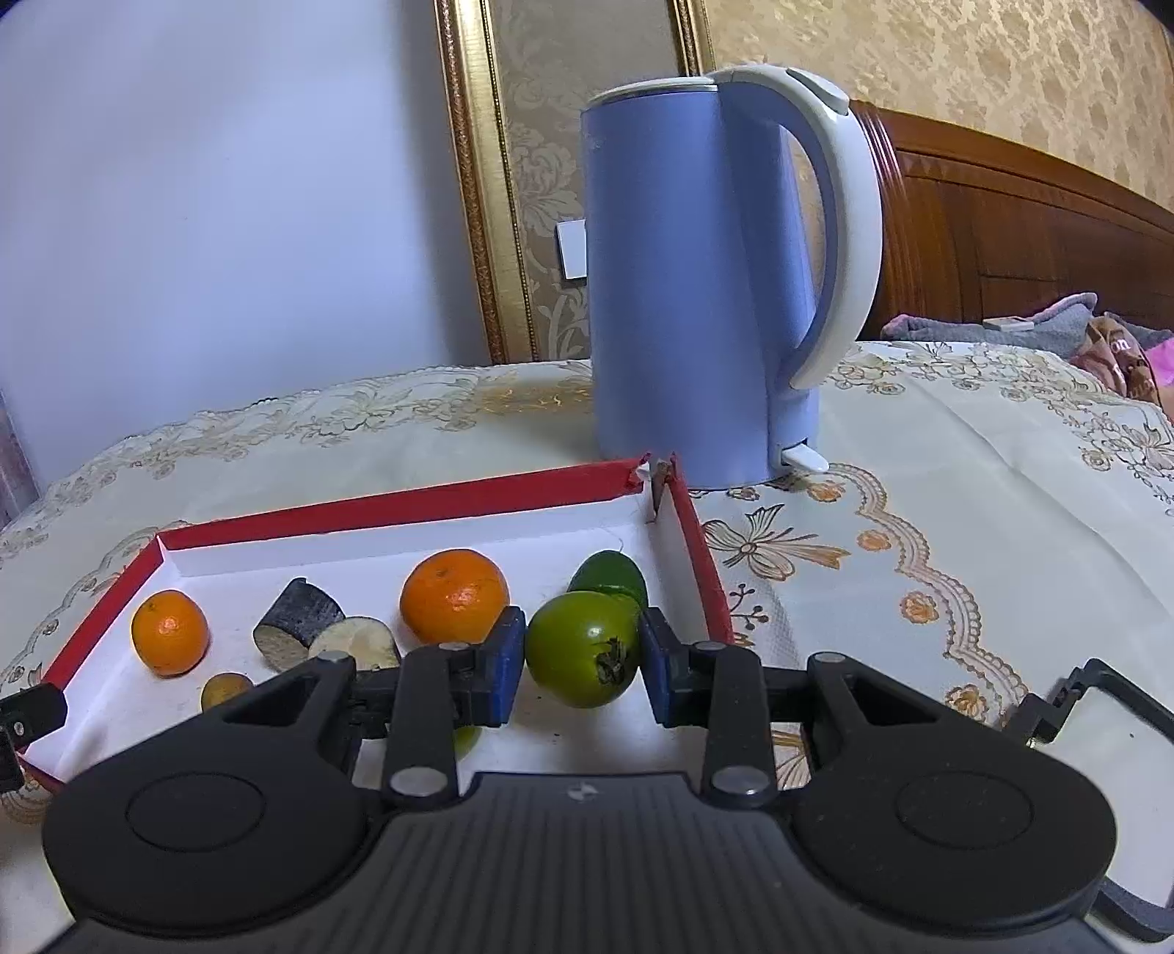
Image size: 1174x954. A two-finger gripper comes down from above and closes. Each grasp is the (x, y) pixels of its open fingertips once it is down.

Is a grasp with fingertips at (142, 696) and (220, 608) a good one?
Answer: Yes

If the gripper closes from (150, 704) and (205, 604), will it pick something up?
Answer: Yes

